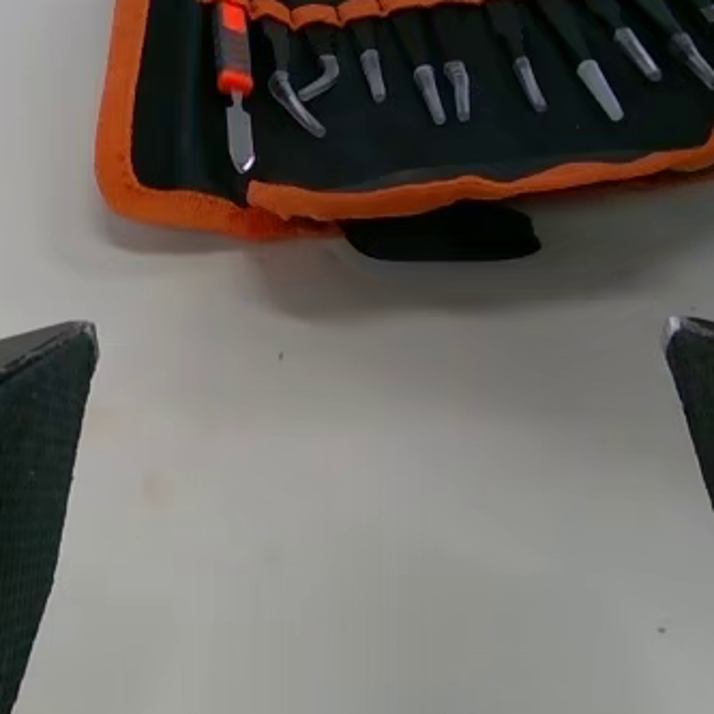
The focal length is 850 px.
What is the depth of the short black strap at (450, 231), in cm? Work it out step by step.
Physical span ≈ 4.4 cm
Endpoints: (344, 231), (534, 231)
Span in pixels = 534 − 344 = 190 px
Depth = focal length × physical span ÷ span in pixels = 850 × 4.4 ÷ 190 = 19.7 cm
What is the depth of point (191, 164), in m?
0.21
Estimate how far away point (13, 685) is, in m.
0.07
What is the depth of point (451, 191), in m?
0.19
